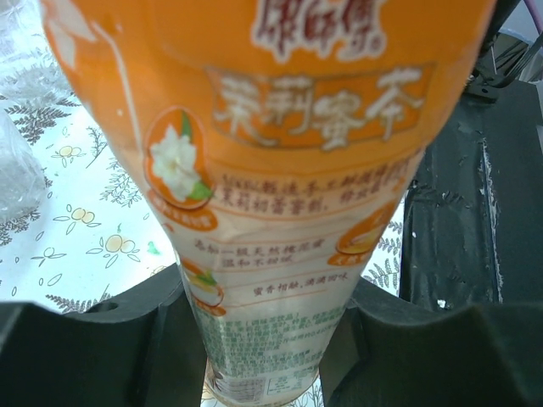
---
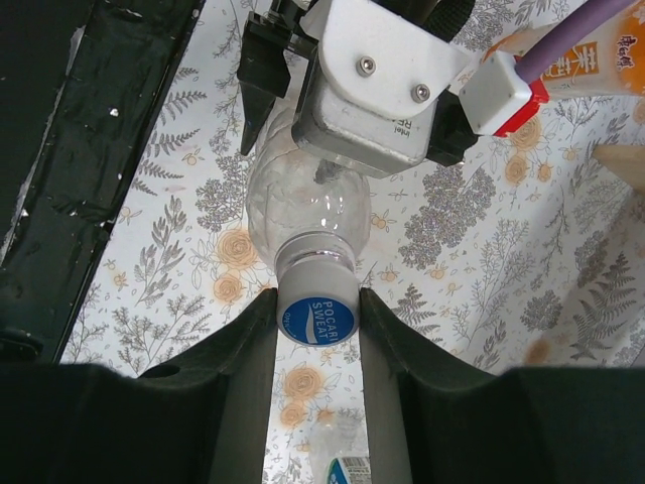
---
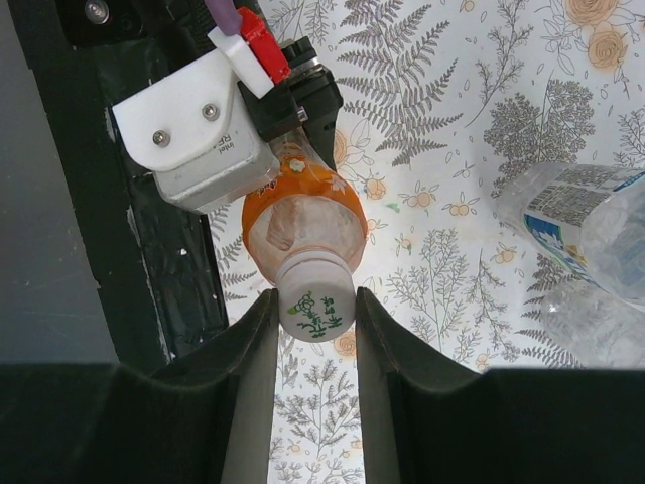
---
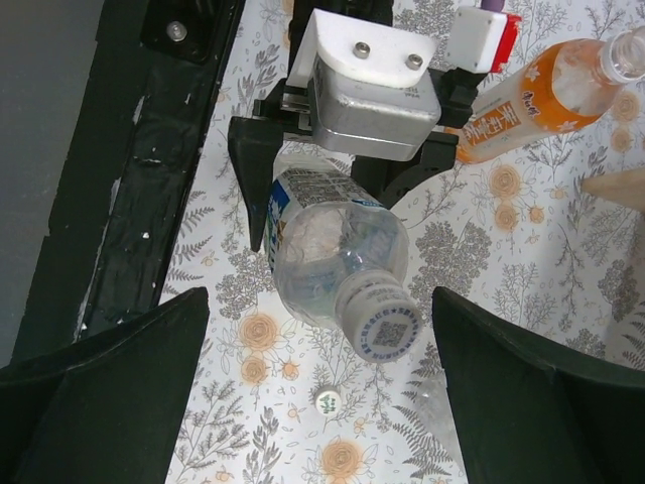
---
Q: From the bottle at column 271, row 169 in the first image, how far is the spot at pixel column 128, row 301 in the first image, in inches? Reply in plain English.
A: The Euclidean distance from the bottle at column 271, row 169 in the first image to the spot at pixel column 128, row 301 in the first image measures 2.1 inches.
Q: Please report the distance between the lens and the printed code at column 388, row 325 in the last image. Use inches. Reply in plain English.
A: The printed code at column 388, row 325 in the last image has a depth from the camera of 5.8 inches.
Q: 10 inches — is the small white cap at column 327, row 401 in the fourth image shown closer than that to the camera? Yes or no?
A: no
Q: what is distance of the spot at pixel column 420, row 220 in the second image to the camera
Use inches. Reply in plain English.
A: The scene depth at the spot at pixel column 420, row 220 in the second image is 16.6 inches.
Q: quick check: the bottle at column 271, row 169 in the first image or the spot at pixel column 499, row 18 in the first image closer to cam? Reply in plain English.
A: Comparing the bottle at column 271, row 169 in the first image and the spot at pixel column 499, row 18 in the first image, the smaller distance from the camera belongs to the bottle at column 271, row 169 in the first image.
